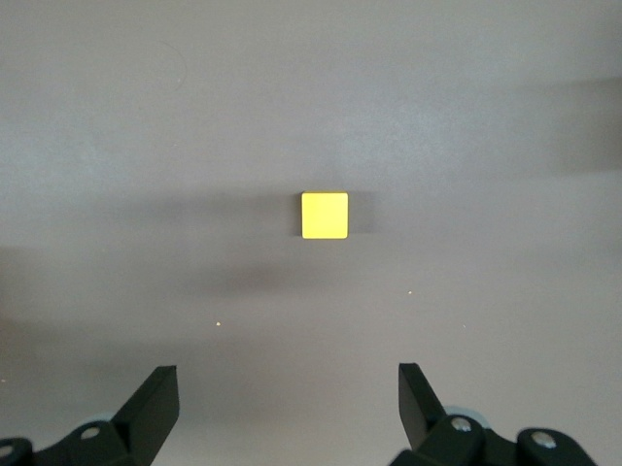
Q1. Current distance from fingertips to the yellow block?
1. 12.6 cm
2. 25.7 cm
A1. 2

